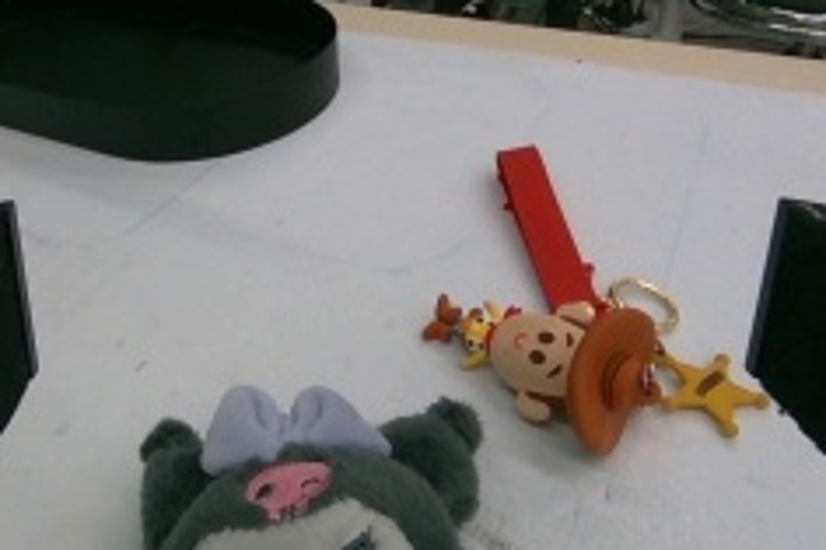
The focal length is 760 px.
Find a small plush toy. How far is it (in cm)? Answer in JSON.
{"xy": [309, 506], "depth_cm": 14.9}
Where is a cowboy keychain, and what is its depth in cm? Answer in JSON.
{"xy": [572, 355], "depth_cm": 21.1}
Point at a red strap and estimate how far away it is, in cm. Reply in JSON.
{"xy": [561, 275], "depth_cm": 26.3}
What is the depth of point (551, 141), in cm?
35.1
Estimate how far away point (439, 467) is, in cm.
17.9
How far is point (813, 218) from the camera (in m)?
0.081
